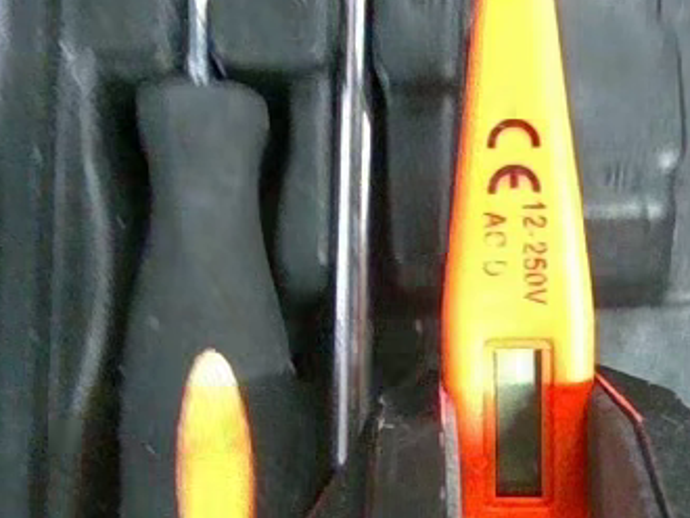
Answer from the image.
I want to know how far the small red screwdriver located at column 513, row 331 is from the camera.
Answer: The range from the camera to the small red screwdriver located at column 513, row 331 is 86 mm.
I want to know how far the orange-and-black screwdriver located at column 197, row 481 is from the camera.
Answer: The range from the camera to the orange-and-black screwdriver located at column 197, row 481 is 100 mm.
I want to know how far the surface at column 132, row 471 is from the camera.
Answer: The range from the camera to the surface at column 132, row 471 is 103 mm.
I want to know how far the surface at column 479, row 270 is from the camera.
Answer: The range from the camera to the surface at column 479, row 270 is 88 mm.
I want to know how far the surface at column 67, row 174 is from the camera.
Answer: The range from the camera to the surface at column 67, row 174 is 113 mm.
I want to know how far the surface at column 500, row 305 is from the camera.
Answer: The range from the camera to the surface at column 500, row 305 is 87 mm.
